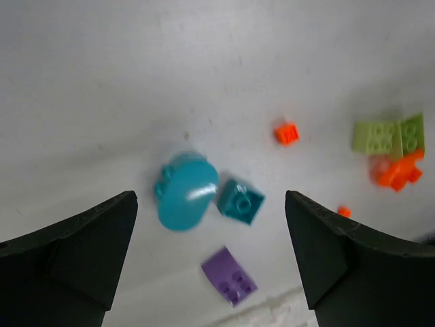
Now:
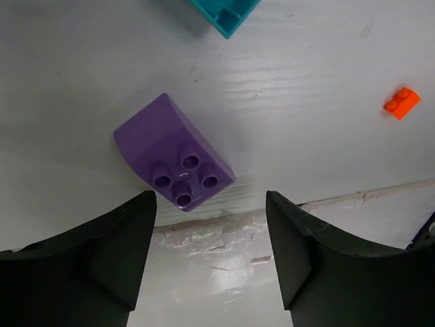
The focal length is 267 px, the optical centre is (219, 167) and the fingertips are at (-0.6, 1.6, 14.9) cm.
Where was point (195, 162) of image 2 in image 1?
[240, 279]
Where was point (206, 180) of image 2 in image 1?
[245, 289]
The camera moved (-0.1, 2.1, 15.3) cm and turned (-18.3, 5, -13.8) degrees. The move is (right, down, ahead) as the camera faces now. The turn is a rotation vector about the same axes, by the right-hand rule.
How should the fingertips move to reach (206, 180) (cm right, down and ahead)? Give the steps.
Same point in image 1: (245, 289)
Lens distortion: too large to triangulate
Estimated depth: about 13.2 cm
Right of the camera = (x - centre x) * depth / focal length = (206 - 219) * 13.2 / 267 = -0.6 cm
Down from the camera = (y - centre y) * depth / focal length = (180 - 167) * 13.2 / 267 = 0.6 cm
From the fingertips = (right, down, depth) - fingertips = (-0.6, 0.6, 13.2) - (-0.6, 1.6, 14.9) = (0.0, -1.0, -1.7) cm
Between the fingers? no
